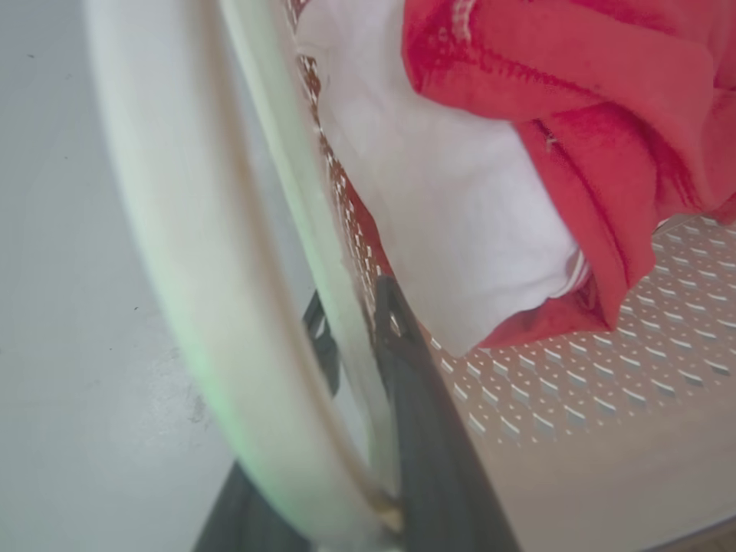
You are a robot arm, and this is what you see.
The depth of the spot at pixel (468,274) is 15.0 centimeters.
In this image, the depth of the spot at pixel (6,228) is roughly 21.1 centimeters.
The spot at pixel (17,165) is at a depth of 20.3 centimeters.
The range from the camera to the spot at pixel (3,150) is 20.0 centimeters.
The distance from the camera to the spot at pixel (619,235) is 13.3 centimeters.
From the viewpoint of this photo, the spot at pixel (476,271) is 14.9 centimeters away.
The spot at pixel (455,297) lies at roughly 15.5 centimeters from the camera.
